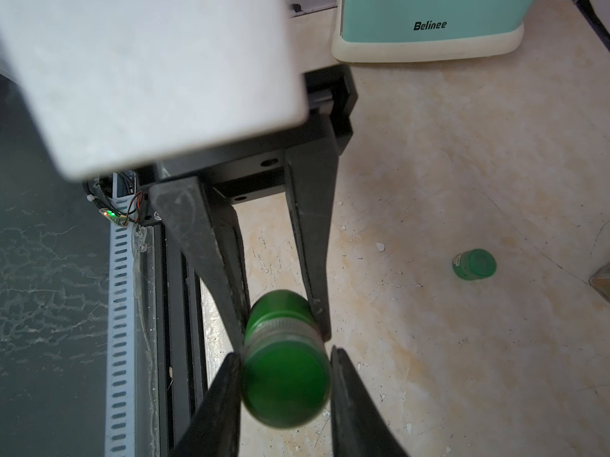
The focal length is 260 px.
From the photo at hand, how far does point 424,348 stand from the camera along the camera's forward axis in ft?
1.11

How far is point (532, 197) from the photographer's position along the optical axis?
0.39m

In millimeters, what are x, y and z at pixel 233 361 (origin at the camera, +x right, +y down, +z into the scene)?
(-25, 43, 87)

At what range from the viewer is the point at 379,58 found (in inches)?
16.81

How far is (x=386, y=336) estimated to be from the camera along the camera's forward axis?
13.40 inches

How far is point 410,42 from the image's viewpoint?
404 mm

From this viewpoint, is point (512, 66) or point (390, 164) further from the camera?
point (512, 66)

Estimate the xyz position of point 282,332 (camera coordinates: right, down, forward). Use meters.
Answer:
(-0.009, 0.034, 0.092)

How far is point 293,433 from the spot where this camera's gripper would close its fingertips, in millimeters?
279

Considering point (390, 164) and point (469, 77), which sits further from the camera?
point (469, 77)

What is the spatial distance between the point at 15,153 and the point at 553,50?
94.6cm

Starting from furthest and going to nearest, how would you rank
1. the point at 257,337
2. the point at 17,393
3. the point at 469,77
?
the point at 469,77 > the point at 17,393 > the point at 257,337

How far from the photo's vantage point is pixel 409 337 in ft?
1.12

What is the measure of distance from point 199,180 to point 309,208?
0.04 m

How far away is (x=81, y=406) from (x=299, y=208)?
0.42 m

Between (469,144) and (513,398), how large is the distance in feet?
1.03

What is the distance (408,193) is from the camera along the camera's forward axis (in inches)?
15.40

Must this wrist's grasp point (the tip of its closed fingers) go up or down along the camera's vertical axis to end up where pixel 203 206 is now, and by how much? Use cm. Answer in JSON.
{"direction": "up", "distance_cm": 5.5}

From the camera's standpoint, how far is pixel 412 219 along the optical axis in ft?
1.25

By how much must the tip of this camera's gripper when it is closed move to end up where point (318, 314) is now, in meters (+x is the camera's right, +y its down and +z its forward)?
(0.014, -0.014, 0.015)

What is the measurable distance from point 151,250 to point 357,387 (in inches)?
14.99

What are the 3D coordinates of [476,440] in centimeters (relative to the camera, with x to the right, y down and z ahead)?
(18.9, 22.0, 31.3)

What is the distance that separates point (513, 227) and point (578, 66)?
29.6 centimetres

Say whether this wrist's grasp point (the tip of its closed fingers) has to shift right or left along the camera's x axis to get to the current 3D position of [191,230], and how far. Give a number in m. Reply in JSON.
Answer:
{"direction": "left", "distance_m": 0.035}

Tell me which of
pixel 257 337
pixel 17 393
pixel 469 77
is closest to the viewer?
pixel 257 337

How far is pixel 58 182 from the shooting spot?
395 mm

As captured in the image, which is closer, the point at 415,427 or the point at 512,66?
the point at 415,427
